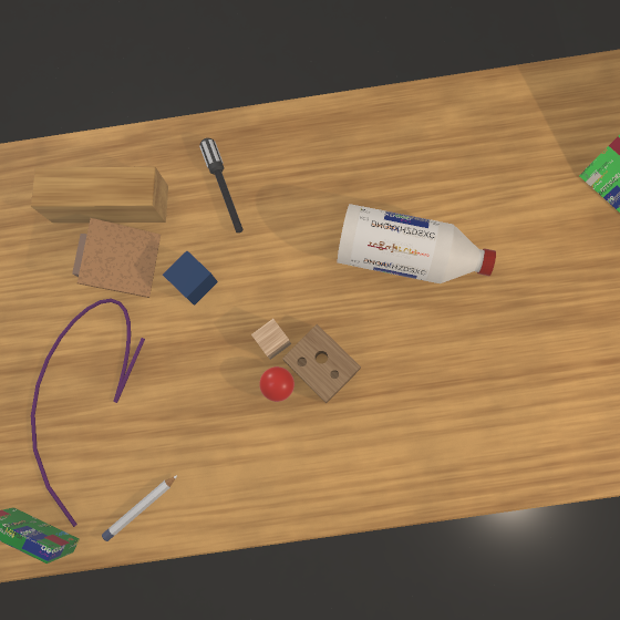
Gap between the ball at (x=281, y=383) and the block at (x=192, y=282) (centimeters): 12
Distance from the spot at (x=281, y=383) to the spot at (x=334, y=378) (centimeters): 6
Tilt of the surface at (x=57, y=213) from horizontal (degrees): 90
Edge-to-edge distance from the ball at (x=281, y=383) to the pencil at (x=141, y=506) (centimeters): 13
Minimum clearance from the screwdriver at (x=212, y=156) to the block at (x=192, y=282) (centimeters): 6
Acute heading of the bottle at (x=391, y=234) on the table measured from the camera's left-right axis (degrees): 13
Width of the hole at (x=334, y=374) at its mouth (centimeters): 1
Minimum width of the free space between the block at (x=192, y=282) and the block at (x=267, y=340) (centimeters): 8
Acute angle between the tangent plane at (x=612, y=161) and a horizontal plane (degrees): 62
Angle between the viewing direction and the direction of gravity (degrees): 12
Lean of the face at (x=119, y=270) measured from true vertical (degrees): 63
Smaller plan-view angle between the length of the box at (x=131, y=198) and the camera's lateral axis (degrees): 1
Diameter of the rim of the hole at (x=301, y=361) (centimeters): 1
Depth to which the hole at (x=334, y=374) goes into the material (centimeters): 1
